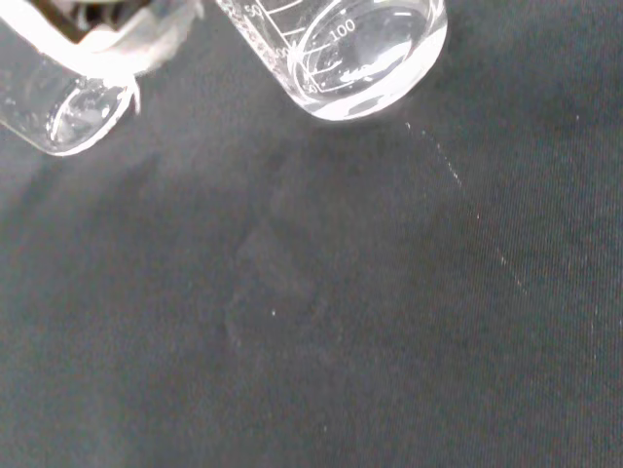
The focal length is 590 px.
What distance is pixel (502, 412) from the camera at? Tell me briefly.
Somewhere near 5.5 inches.

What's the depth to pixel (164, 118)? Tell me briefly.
Looks like 10.5 inches.

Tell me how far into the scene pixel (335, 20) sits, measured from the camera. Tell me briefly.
Estimated at 7.1 inches.

